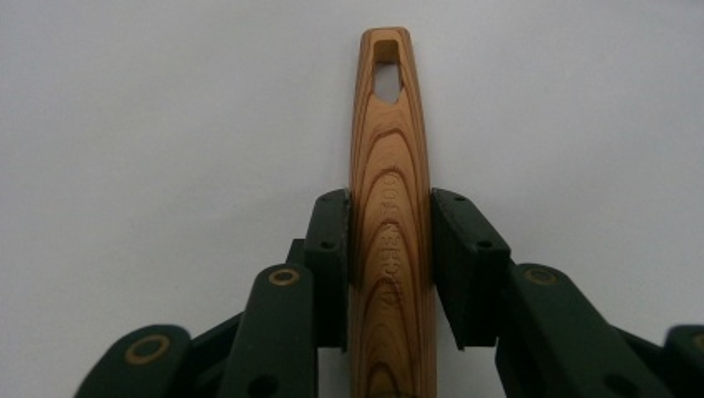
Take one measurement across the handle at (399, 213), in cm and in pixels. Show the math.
Physical size ≈ 1.8 cm
Opposite edges: (352, 213), (429, 213)
Apparent size = 429 - 352 = 77 px
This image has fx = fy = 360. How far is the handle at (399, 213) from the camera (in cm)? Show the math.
Distance from the camera = focal length * physical size / apparent size = 360 * 1.8 / 77 = 8.4 cm
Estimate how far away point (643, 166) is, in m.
0.109
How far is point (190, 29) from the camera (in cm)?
12.3
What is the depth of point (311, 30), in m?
0.121
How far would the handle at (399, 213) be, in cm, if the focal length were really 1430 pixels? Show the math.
Distance from the camera = focal length * physical size / apparent size = 1430 * 1.8 / 77 = 33.4 cm
